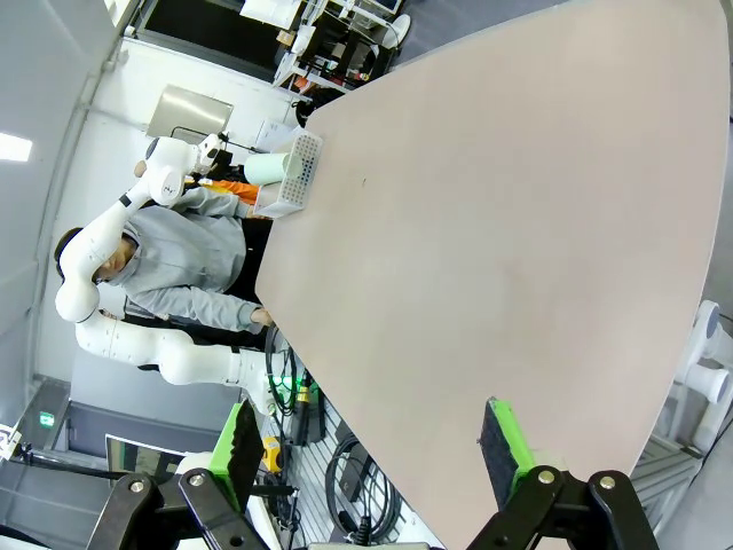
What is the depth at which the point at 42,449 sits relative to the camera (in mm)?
2951

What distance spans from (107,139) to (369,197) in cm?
422.4

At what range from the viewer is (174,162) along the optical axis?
962 mm

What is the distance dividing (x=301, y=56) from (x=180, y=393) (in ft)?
12.15

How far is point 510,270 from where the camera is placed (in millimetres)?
386

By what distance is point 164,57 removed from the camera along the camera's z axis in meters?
3.63

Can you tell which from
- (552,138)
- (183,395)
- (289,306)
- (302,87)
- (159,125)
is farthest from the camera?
(183,395)

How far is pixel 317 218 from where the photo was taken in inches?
35.51

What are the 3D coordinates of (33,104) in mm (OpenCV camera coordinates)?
(-2593, -1423, 2215)

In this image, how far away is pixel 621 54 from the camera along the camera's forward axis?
0.974 ft

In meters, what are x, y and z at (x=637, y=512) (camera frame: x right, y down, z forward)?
(0.064, 0.053, 0.073)

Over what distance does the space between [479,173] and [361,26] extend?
3.41 m

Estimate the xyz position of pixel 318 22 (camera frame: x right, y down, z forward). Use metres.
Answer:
(-0.377, -2.027, 2.694)

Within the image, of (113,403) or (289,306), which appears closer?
(289,306)

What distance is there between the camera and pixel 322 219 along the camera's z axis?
0.87 m

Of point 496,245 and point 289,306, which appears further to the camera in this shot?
point 289,306

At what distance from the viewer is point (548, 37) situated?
387 millimetres

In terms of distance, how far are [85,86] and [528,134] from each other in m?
4.40

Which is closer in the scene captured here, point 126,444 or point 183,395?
point 126,444

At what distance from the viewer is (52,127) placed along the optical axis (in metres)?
2.71

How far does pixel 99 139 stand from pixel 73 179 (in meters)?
0.50

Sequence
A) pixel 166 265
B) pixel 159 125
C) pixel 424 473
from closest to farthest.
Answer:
pixel 424 473, pixel 166 265, pixel 159 125

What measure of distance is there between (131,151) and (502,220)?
4440 mm
